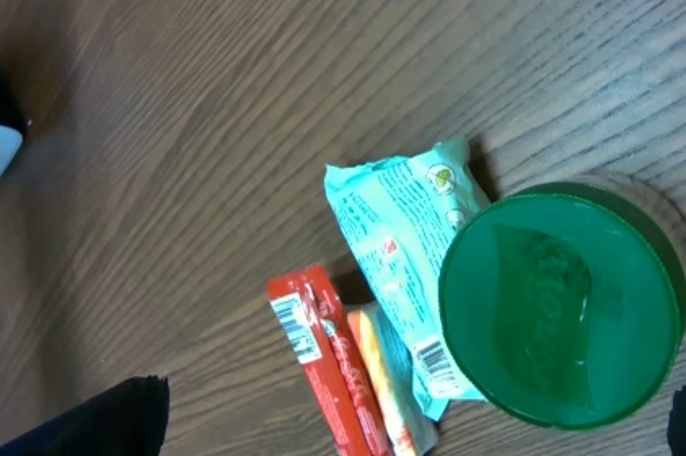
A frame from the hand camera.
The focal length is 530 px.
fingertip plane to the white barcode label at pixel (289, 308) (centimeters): 13.5
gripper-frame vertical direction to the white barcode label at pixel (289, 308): down
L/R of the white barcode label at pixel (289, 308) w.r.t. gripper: left
